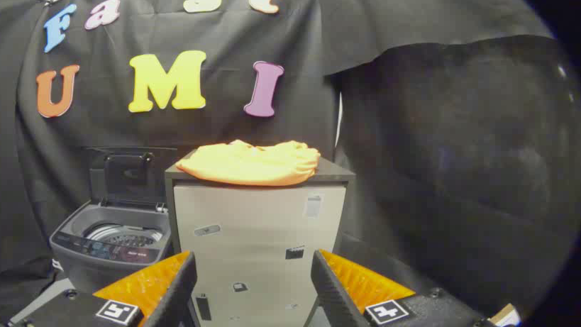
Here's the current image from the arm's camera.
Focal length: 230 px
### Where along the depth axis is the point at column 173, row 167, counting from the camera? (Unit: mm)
396

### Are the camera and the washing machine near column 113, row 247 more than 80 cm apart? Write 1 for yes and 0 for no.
0

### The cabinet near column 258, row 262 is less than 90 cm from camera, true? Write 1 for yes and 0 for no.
1

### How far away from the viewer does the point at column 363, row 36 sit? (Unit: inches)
27.3

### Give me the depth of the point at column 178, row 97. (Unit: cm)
87.6

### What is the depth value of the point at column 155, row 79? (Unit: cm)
81.8

